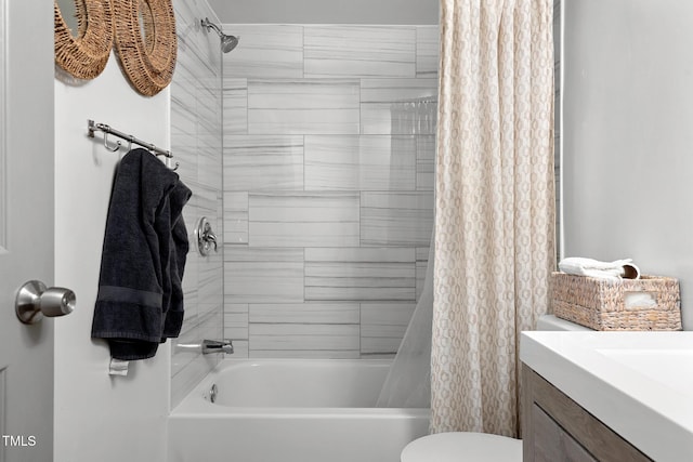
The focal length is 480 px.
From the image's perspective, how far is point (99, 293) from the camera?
1.38m

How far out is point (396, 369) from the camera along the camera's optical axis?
2029mm

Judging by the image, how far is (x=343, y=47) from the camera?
2730mm

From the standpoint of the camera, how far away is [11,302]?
701 millimetres

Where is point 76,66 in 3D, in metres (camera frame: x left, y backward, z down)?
(0.67, -1.20, -0.41)

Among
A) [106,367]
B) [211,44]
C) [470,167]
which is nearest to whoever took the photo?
[106,367]

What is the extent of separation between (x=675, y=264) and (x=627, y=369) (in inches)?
28.5

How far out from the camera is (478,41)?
69.2 inches

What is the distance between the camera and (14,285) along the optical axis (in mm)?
713

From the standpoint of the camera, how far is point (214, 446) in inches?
73.9

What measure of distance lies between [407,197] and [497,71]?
1050 millimetres

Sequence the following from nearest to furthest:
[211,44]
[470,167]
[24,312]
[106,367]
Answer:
[24,312], [106,367], [470,167], [211,44]

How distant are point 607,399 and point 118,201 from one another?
1331 mm

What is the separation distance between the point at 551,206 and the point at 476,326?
20.8 inches

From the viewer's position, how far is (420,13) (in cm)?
255

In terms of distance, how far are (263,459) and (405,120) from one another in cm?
184

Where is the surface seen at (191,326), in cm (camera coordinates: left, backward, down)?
(69, -216, 42)

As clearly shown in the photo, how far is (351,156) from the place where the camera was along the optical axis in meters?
2.72

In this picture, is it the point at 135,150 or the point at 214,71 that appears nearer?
the point at 135,150

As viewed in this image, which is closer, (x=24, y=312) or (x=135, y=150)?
(x=24, y=312)

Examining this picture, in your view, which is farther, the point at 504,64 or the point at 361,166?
the point at 361,166

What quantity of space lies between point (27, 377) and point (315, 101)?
7.31 ft

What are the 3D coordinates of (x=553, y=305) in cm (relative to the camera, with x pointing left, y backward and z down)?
(-70, -163, 25)
